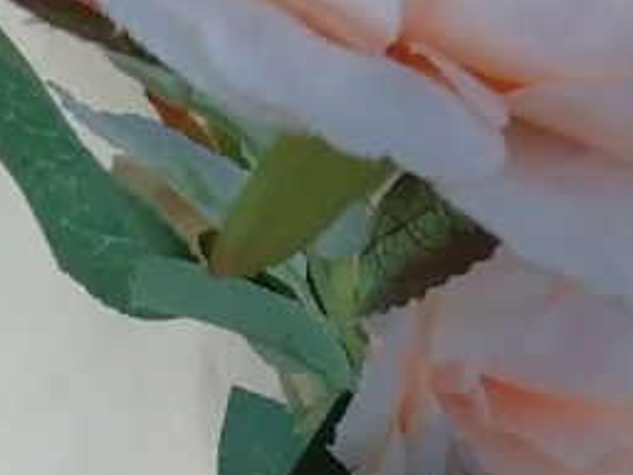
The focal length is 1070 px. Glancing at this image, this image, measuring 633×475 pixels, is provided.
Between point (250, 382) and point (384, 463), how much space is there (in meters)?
0.071

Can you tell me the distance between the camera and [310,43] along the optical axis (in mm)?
93

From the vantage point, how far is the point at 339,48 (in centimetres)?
9.3

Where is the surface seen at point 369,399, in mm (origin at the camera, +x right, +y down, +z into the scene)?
(6, 17, 113)

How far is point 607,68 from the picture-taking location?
0.308ft

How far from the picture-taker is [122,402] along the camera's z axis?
18.8 cm

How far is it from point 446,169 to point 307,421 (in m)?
0.049

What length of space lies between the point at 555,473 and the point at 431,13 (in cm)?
5.3

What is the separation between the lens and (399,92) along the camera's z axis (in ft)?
0.304

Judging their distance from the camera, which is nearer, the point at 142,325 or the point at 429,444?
the point at 429,444

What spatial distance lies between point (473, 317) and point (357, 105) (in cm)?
3.1

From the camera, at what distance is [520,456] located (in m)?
0.114

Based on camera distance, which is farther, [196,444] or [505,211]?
[196,444]

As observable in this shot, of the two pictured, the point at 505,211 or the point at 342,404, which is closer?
the point at 505,211

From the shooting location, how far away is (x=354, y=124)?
0.093 metres

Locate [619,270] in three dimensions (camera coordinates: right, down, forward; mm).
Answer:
(29, 3, 97)

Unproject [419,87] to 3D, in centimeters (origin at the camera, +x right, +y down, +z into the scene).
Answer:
(0.9, -1.3, 9.3)

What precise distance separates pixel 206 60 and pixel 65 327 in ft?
0.327

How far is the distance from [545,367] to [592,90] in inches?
1.29

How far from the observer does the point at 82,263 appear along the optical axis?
0.130 metres

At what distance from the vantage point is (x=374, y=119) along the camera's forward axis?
0.304 feet

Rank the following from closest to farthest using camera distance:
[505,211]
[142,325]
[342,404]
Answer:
[505,211] < [342,404] < [142,325]

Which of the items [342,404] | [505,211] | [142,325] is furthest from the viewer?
[142,325]
